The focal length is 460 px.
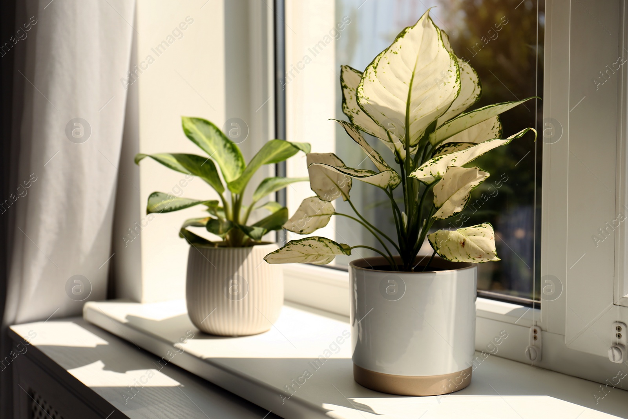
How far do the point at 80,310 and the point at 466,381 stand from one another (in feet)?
3.03

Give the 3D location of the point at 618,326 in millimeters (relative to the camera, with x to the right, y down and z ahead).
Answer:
(380, 146, 571)

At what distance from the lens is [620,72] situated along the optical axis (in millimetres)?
554

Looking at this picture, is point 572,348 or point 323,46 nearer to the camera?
point 572,348

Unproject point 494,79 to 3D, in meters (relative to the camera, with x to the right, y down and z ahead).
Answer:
(0.30, -0.21, 0.76)

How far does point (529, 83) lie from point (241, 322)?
2.03ft

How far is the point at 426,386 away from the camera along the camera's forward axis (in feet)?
1.82

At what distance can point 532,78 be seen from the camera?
70 centimetres

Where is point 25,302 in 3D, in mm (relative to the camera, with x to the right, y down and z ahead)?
(-642, 207, 1020)

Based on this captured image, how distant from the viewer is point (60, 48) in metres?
0.98

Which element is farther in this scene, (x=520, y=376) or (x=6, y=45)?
(x=6, y=45)

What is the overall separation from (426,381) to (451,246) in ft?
0.58

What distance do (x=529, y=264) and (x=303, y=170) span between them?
2.00 feet

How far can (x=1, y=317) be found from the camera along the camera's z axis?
110 centimetres

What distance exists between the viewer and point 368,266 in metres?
0.64

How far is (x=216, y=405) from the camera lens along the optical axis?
0.64 metres

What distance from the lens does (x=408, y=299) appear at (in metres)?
0.54

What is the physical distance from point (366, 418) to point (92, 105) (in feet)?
2.92

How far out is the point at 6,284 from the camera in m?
1.07

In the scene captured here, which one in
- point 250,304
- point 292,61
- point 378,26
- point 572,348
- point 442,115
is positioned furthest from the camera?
point 292,61

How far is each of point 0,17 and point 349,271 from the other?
1122 mm

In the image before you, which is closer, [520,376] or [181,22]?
[520,376]

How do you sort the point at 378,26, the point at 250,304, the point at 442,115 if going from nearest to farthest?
the point at 442,115
the point at 250,304
the point at 378,26
